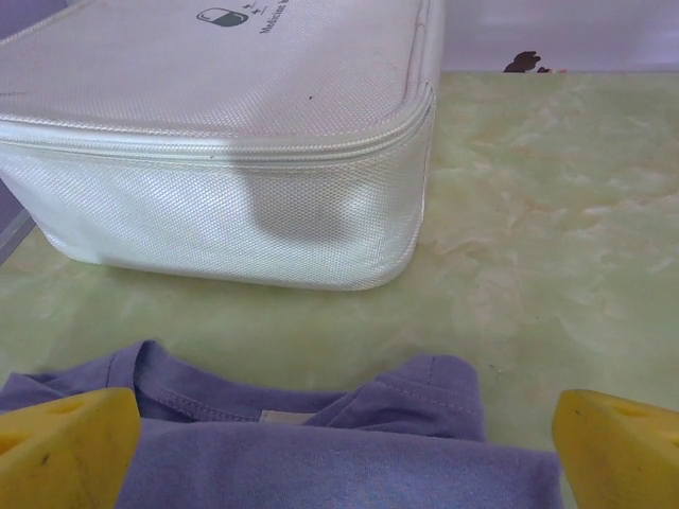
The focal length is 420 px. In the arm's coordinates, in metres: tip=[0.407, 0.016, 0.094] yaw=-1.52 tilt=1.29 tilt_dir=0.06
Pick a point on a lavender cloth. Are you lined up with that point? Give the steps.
Lavender cloth: pixel (397, 442)
Where the gripper would land, going straight down: (348, 448)
Error right in the picture ~ 0.014 m
Error up in the picture ~ 0.001 m
Picture right, in the arm's axes = (cos(yaw), sin(yaw)) = (cos(-1.52), sin(-1.52)) = (0.051, -0.999)
Picture up, in the arm's axes = (-sin(yaw), cos(yaw)) = (0.999, 0.051)
Move = error right * picture right + error up * picture up = 0.014 * (0.051, -0.999) + 0.001 * (0.999, 0.051) = (0.002, -0.014) m
Target = tip + move = (0.407, 0.016) + (0.002, -0.014) = (0.409, 0.002) m
Distance to move = sqrt(0.002**2 + (-0.014)**2) = 0.014 m
Lined up (within 0.02 m)? 0.014 < 0.02, so yes
